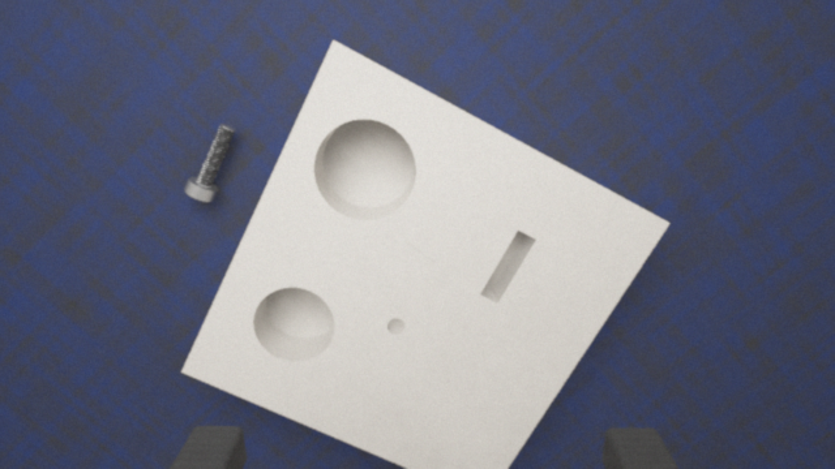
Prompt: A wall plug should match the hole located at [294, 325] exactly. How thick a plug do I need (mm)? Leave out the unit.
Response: 30

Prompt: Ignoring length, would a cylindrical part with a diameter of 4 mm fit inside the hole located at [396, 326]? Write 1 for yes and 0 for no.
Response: 1

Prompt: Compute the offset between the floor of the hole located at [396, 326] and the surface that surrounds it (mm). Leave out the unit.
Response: 4

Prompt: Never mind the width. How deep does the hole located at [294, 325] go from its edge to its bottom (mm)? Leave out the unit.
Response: 20

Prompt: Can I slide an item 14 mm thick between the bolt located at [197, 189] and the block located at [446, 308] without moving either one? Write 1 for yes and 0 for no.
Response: 1

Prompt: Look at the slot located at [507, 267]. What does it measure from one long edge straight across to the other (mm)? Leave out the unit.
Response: 8

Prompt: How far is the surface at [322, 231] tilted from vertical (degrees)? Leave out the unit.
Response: 90

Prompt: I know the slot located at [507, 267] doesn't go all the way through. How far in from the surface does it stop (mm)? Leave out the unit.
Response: 13

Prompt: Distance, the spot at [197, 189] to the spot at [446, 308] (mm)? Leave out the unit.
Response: 105

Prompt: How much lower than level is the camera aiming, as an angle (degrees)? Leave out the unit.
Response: 75

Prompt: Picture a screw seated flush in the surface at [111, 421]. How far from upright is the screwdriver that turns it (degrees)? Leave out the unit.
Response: 0

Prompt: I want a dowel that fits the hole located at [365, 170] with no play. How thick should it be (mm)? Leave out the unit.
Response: 35

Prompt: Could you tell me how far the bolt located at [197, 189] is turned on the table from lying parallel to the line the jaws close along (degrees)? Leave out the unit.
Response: 62

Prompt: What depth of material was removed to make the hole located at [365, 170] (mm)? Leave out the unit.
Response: 21

